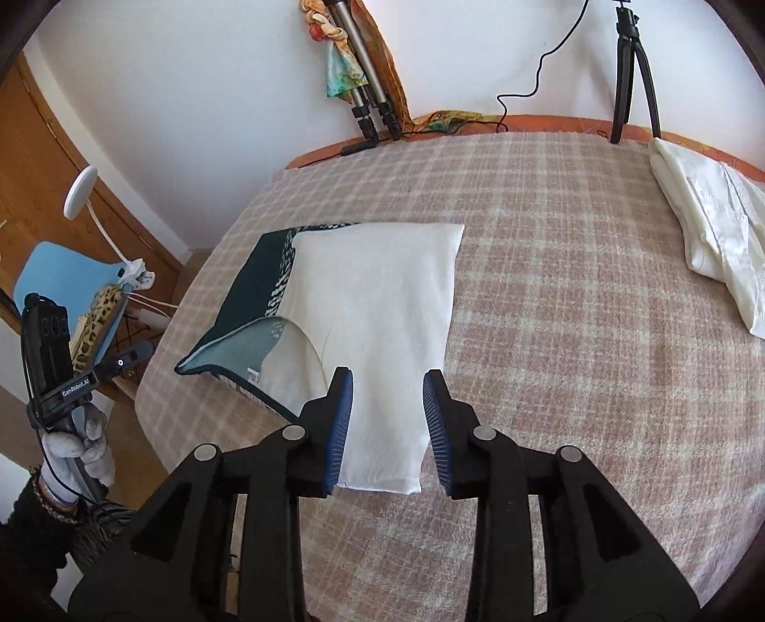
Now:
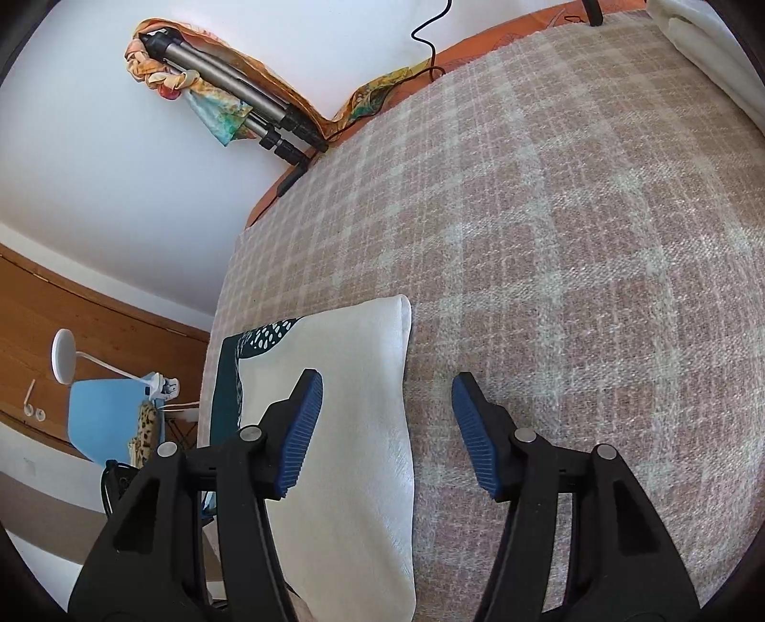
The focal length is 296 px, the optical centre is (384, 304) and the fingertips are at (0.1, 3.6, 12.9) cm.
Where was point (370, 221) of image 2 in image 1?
[438, 191]
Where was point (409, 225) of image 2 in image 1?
[466, 201]
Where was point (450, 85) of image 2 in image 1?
[509, 140]
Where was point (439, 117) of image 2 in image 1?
[496, 155]
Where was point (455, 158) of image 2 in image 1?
[502, 179]
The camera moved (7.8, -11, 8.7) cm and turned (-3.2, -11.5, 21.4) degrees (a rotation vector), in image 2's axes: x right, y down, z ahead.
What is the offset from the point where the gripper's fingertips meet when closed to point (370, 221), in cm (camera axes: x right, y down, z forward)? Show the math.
Same point in image 1: (438, 191)
Lens distortion: small
Without the rotation = (438, 191) rotated by (3.2, 11.5, -21.4) degrees = (451, 142)
Disparity in x = 451 - 370 = 81 px
Pixels from centre = 451 - 384 = 67 px
Depth = (focal length · move right - pixels from centre · move ahead) / disparity = (296 · 7.8 - 67 · 8.7) / 81 = (2308.8 - 582.9) / 81 = 1725.9 / 81 = 21.3 cm
Right of the camera ≈ -1.0 cm
Down from the camera ≈ -6.2 cm
From the fingertips = (right, down, depth) - fingertips = (-1.0, -6.2, 21.3) - (0.1, 3.6, 12.9) = (-1.1, -9.8, 8.4) cm
Between the fingers? no
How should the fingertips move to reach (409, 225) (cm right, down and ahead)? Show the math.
Same point in image 1: (466, 201)
Lens distortion: too large to triangulate
Depth ≈ 17.9 cm
Right of the camera ≈ 1.6 cm
Down from the camera ≈ -4.9 cm
From the fingertips = (right, down, depth) - fingertips = (1.6, -4.9, 17.9) - (0.1, 3.6, 12.9) = (1.5, -8.5, 5.0) cm
Between the fingers? no
